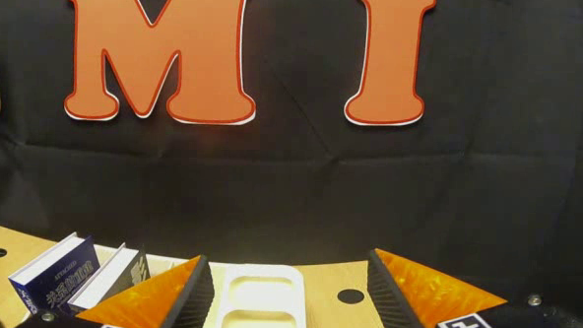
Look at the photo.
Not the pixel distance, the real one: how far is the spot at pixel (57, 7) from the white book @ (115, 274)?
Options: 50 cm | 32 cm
50 cm
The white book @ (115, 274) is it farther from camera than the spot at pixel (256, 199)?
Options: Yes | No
No
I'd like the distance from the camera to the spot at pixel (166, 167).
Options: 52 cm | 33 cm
52 cm
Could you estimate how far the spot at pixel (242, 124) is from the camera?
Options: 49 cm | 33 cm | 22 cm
49 cm
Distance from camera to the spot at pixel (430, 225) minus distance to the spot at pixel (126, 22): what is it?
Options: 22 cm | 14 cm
22 cm
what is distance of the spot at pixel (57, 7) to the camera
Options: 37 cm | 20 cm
37 cm
